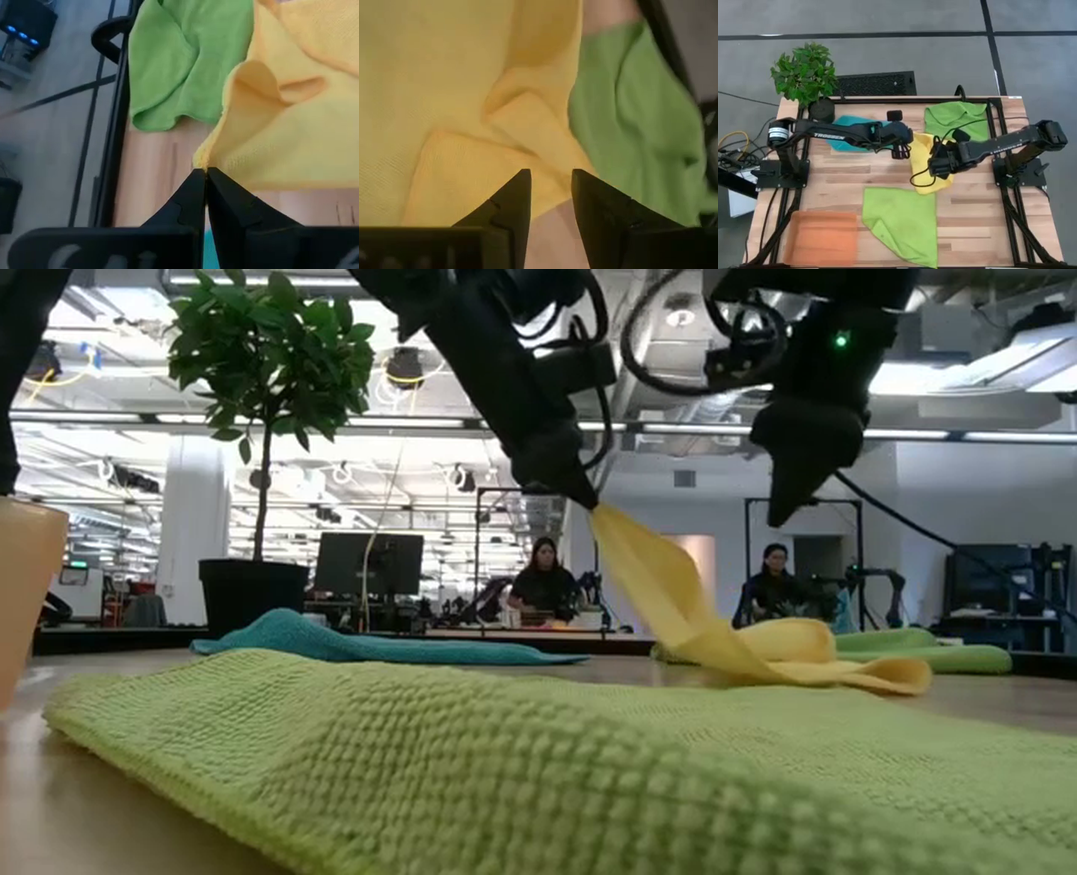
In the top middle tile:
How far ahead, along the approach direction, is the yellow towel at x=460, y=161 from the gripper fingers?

0.090 m

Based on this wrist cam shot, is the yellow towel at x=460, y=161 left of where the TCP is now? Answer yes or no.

yes

